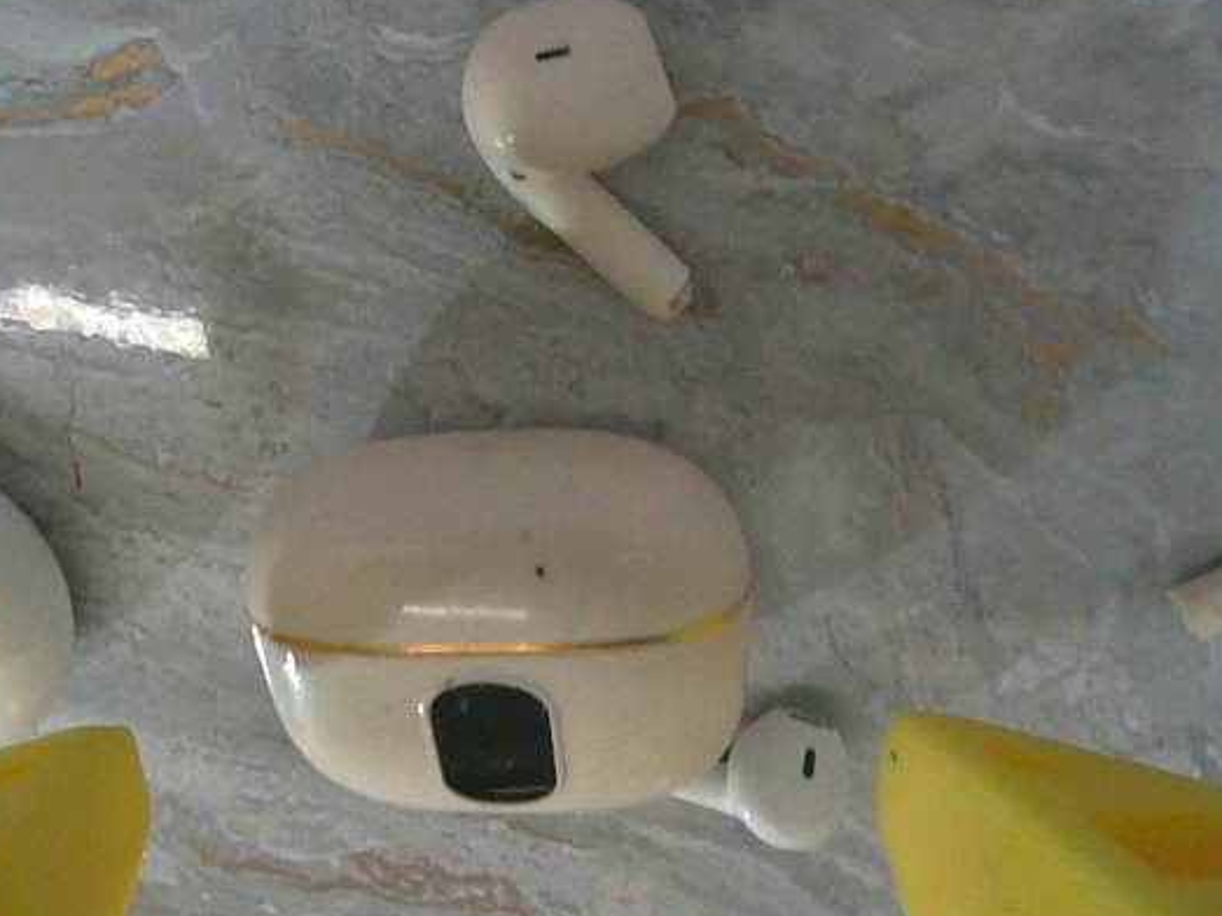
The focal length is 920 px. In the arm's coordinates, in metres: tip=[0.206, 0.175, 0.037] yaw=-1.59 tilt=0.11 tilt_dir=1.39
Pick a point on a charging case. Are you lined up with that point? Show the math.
Charging case: pixel (498, 606)
Spot straight below the gripper: (513, 754)
Gap right in the picture ≈ -0.001 m
Gap up in the picture ≈ 0.019 m
Picture right, in the arm's axes = (cos(yaw), sin(yaw)) = (cos(-1.59), sin(-1.59)) = (-0.019, -1.000)
Picture up, in the arm's axes = (-sin(yaw), cos(yaw)) = (1.000, -0.019)
Move = gap right × picture right + gap up × picture up = -0.001 × (-0.019, -1.000) + 0.019 × (1.000, -0.019) = (0.019, 0.001) m
Target = tip + move = (0.206, 0.175) + (0.019, 0.001) = (0.225, 0.176) m
Distance to move = √(0.019² + 0.001²) = 0.019 m
Lined up (within 0.02 m)? 0.019 < 0.02, so yes
